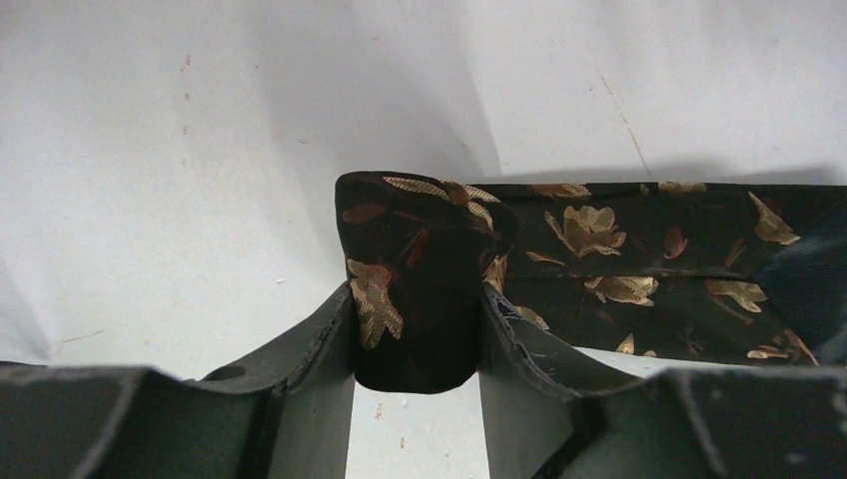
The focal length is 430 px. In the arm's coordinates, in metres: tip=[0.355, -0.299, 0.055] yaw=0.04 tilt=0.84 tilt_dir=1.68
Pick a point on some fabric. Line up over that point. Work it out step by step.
Fabric: pixel (624, 261)
Where the gripper would land: (419, 291)
Gap right in the picture: about 0.081 m
Gap up in the picture: about 0.008 m
Picture right, in the arm's axes = (cos(yaw), sin(yaw)) = (cos(0.04), sin(0.04)) = (0.999, 0.040)
Picture up, in the arm's axes = (-sin(yaw), cos(yaw)) = (-0.040, 0.999)
Move = gap right * picture right + gap up * picture up = 0.081 * (0.999, 0.040) + 0.008 * (-0.040, 0.999) = (0.081, 0.011) m
New position = tip + move = (0.355, -0.299) + (0.081, 0.011) = (0.436, -0.288) m
Length of the move = sqrt(0.081^2 + 0.011^2) = 0.082 m
Lined up before moving (within 0.02 m)? 0.082 >= 0.02, so no
